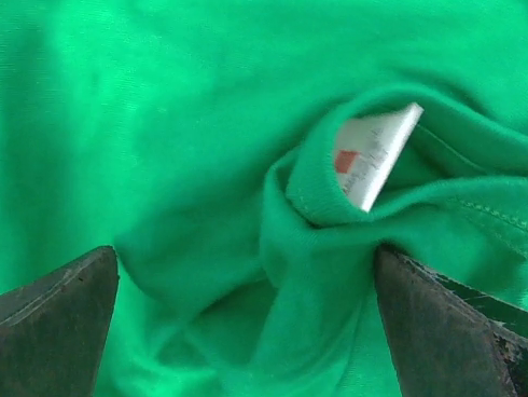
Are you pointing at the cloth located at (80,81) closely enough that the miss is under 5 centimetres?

no

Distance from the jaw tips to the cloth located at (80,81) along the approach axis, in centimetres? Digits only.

4.4

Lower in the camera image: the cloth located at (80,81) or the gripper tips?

the gripper tips

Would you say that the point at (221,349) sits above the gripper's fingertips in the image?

no

